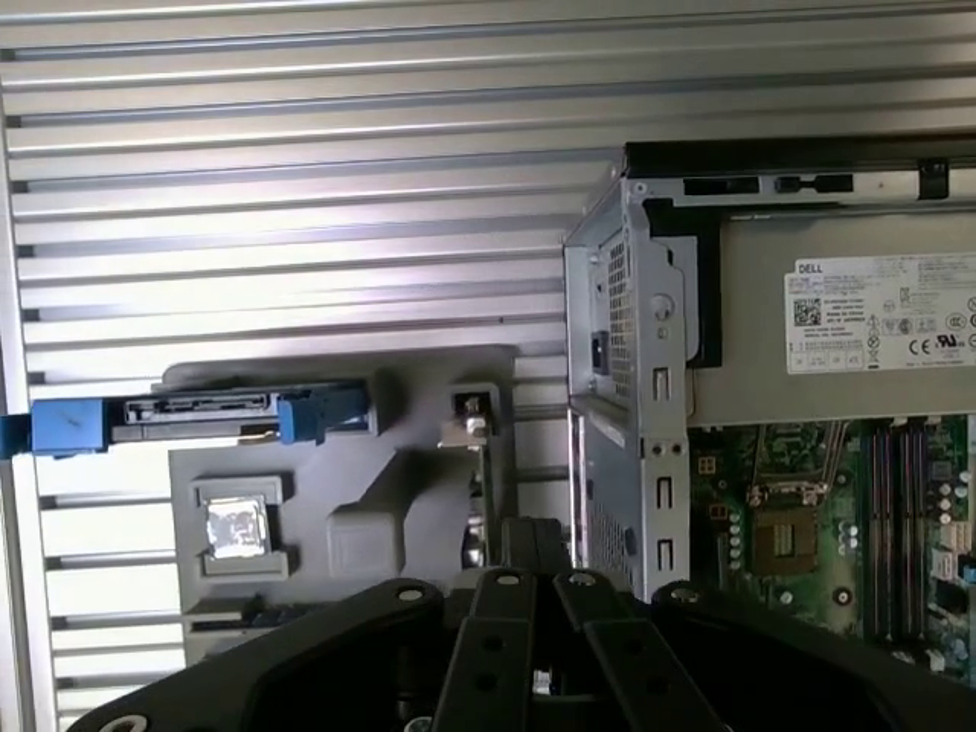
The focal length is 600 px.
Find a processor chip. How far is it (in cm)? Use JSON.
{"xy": [235, 519], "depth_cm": 36.3}
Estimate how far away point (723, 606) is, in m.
0.113
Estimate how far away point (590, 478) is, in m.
0.308
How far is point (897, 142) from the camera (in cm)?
21.1
